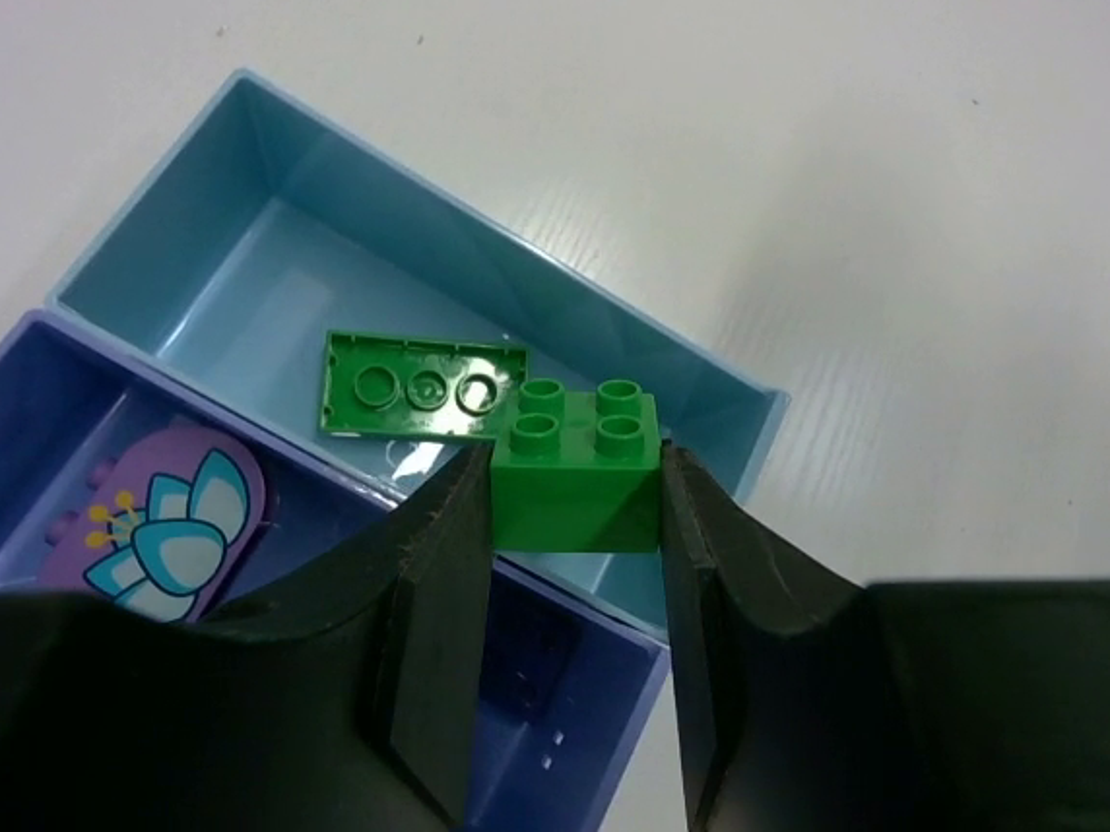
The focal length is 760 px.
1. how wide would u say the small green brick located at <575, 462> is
It's about 0.030 metres across.
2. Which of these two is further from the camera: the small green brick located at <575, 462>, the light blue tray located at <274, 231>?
I think the light blue tray.
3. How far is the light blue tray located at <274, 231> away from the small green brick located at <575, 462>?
About 0.164 metres apart.
